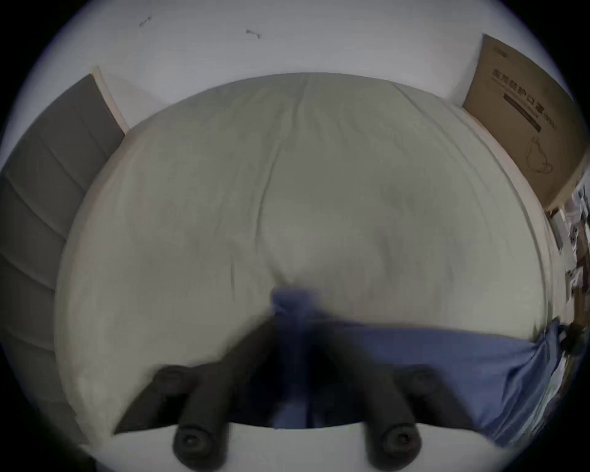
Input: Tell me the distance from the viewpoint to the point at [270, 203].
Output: Roughly 14.3 cm
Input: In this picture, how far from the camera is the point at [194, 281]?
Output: Roughly 11.6 cm
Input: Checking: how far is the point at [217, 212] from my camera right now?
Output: Roughly 14.3 cm
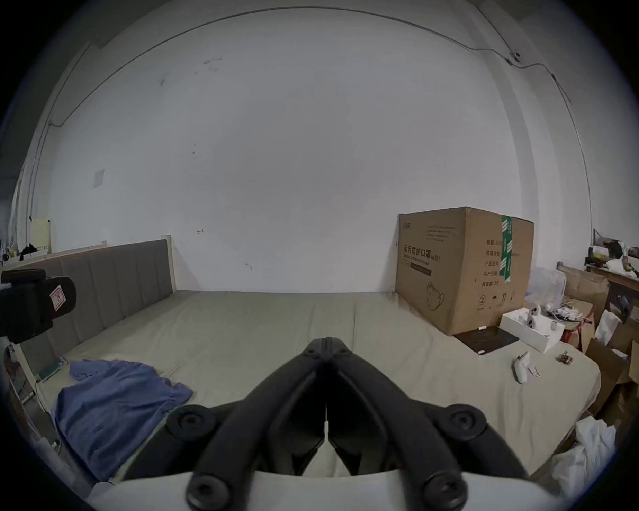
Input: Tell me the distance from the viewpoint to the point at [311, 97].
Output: Roughly 101.5 cm
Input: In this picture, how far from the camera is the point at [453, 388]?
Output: Roughly 34.9 cm
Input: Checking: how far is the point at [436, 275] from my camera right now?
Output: Roughly 74.7 cm
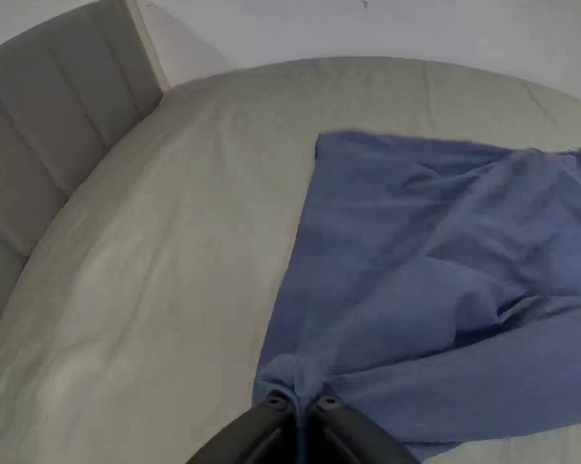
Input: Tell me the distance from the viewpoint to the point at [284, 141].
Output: Roughly 36.8 cm
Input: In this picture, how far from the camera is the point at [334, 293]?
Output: Roughly 19.6 cm
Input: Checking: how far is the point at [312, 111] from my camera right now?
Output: Roughly 42.1 cm
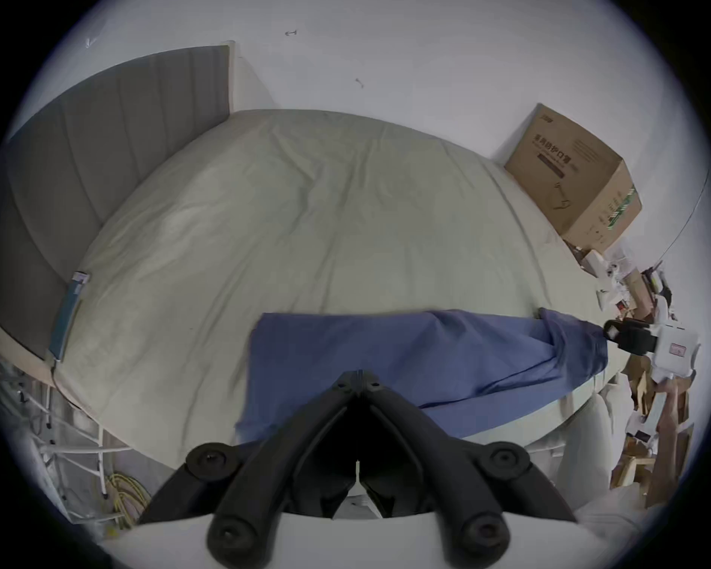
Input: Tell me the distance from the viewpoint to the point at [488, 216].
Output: Roughly 46.6 cm
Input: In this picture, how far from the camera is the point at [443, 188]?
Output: Roughly 48.6 cm
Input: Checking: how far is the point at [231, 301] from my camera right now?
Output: Roughly 22.1 cm
